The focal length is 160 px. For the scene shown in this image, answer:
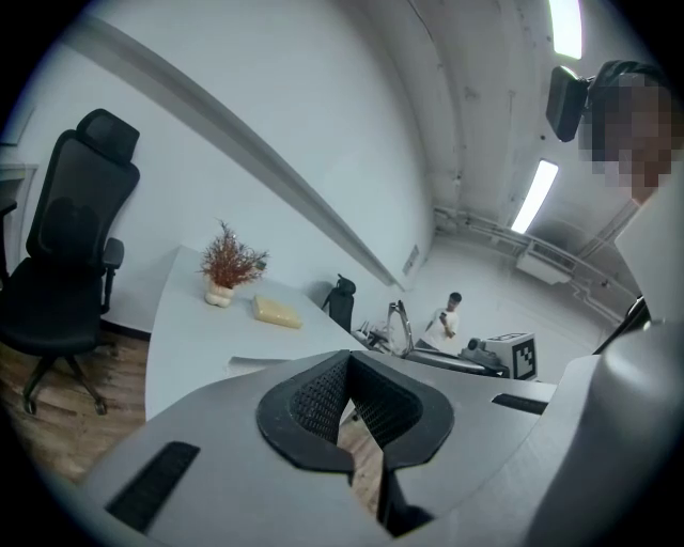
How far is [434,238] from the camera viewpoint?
3328 millimetres

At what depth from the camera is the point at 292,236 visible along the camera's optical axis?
1226 millimetres

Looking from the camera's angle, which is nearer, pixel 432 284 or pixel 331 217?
pixel 331 217

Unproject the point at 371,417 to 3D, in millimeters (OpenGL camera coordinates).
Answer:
(15, -85, -75)

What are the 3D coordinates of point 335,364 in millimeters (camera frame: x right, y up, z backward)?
(-7, -57, -90)

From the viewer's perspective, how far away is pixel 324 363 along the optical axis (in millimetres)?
90

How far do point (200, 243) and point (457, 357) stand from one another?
1.242 m

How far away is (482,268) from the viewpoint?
2603mm

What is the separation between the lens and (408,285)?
124.27 inches

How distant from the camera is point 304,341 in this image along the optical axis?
2.158ft

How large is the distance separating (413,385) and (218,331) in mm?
544

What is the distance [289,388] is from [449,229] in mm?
3769

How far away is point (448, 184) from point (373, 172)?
1.572m

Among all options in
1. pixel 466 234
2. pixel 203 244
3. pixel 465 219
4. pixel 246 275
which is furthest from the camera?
pixel 466 234

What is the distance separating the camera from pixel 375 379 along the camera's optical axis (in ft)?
0.261

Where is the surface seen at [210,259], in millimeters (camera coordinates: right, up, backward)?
(-454, 44, -447)

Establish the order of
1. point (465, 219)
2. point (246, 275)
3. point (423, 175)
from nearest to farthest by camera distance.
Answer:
1. point (246, 275)
2. point (423, 175)
3. point (465, 219)

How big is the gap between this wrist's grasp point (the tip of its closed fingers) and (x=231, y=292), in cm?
58.9

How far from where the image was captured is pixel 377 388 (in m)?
0.076

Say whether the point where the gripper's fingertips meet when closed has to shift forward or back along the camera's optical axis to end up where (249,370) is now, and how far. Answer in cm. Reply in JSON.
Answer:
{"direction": "forward", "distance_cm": 21.7}

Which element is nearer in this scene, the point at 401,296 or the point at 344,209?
the point at 344,209

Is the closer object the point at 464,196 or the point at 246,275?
the point at 246,275

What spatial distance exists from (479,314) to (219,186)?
3.801 m

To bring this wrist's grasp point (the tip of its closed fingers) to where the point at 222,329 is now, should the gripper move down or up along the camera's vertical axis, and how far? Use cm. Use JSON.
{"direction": "down", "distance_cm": 12.6}

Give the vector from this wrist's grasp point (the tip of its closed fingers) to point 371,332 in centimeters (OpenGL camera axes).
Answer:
(26.5, -59.7, -153.9)

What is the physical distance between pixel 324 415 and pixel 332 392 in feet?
0.045

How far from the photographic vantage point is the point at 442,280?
9.735 feet
